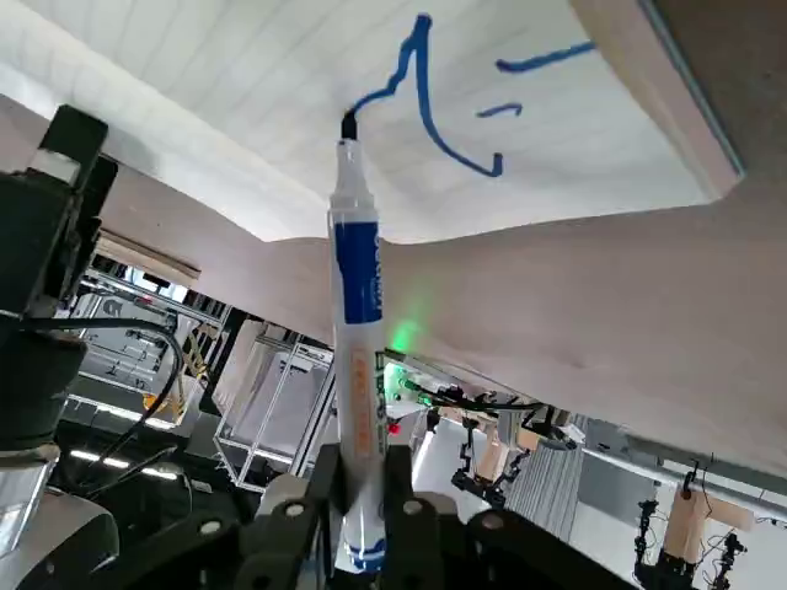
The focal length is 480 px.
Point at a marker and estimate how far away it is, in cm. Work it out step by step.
Position in the image: (359, 361)
Endpoints: (335, 342), (383, 340)
Size in the image = sqrt((383 - 335)^2 + (342 - 340)^2) = 48 px
True size ≈ 1.3 cm
Depth = focal length * true size / size in the image = 480 * 1.3 / 48 = 13.0 cm
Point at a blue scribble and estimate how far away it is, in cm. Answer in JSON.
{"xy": [514, 107], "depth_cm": 10.5}
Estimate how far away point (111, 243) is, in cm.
73.8
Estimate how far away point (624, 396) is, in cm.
43.3
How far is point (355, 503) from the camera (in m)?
0.136
